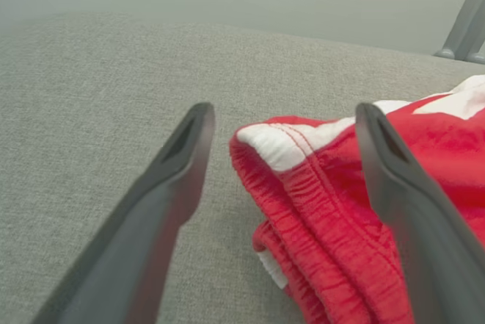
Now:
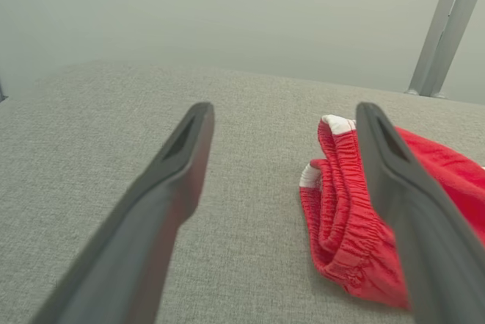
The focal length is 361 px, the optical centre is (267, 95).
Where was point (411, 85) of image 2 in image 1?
[446, 44]
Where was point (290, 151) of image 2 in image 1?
hidden
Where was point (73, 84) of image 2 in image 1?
[21, 49]
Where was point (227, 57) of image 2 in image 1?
[230, 7]
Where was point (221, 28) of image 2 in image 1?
out of view
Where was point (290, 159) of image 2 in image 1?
hidden
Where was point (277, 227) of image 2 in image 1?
hidden
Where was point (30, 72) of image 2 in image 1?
[0, 22]
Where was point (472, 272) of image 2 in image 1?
on the gripper
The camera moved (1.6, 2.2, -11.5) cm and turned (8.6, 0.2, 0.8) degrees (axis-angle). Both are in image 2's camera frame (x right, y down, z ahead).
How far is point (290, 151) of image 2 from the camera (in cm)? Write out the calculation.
Match in image 1: hidden, so can't triangulate
Depth ≈ 33.4 cm
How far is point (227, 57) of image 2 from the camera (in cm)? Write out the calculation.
Match in image 1: (230, 7)
Lens distortion: small
With the camera's turn undone = (230, 7) rotated by (-8.6, -0.2, -0.8) degrees = (229, 63)
Shift in y = 63 - 57 = 6 px, too small to triangulate
Depth ≈ 79.8 cm
